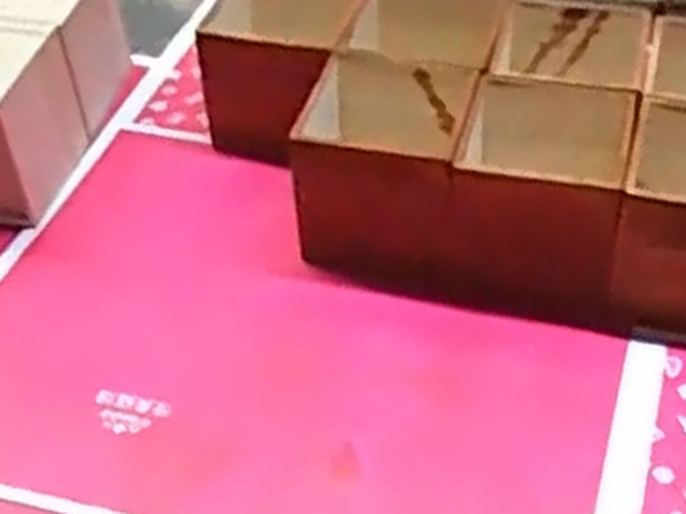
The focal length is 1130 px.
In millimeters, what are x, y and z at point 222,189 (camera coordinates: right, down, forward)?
(-100, -56, 962)

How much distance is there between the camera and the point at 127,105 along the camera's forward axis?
1.11 m

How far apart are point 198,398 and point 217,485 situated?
0.08 m

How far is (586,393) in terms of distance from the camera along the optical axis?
2.665 feet

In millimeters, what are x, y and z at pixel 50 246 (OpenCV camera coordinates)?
(-241, -8, 960)

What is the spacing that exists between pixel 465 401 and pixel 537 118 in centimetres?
25.6

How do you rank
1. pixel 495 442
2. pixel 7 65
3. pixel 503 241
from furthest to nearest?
pixel 7 65 > pixel 503 241 > pixel 495 442

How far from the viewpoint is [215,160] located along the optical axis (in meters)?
1.03

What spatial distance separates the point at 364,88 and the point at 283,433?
30.9 cm

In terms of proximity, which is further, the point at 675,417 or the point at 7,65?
the point at 7,65

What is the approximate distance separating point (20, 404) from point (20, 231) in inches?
7.46

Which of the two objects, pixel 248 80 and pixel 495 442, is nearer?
pixel 495 442

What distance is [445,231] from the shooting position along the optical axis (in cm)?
85.7

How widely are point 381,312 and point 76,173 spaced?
13.36 inches

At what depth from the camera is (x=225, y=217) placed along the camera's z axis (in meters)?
0.92

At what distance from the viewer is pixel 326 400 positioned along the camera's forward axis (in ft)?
2.65

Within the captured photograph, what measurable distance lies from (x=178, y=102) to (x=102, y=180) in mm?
150

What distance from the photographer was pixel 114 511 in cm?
76.3

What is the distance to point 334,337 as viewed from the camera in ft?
2.77

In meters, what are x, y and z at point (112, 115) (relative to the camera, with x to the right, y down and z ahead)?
(-0.217, -0.133, 1.098)

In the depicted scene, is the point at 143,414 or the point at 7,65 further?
the point at 7,65

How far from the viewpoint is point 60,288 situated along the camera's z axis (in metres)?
0.90

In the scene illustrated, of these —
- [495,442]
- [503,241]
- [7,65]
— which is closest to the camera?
[495,442]
